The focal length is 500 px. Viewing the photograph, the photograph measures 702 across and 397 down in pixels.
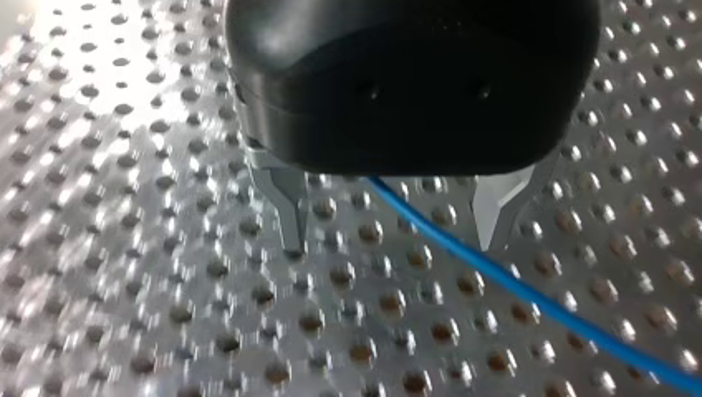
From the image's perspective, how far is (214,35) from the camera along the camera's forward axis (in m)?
0.235

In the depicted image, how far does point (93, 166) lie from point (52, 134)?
0.087 ft

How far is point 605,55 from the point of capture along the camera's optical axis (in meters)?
0.222

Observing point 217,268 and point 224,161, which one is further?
point 224,161

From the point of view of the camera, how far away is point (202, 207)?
0.194m

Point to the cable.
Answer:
(515, 290)

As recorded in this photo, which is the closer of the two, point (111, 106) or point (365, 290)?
point (365, 290)

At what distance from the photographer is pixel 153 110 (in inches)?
8.50

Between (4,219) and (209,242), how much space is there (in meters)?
0.082

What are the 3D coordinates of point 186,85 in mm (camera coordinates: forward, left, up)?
(222, 75, 57)

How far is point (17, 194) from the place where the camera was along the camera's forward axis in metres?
0.199

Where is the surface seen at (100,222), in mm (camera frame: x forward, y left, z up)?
(192, 98, -3)

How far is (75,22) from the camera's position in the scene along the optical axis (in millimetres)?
241

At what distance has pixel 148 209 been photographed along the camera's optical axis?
19.4 cm

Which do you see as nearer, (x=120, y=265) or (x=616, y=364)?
(x=616, y=364)

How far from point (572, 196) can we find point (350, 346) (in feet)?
0.332

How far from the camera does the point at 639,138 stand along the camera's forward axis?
0.203 m

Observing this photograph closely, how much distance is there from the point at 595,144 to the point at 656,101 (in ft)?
0.120
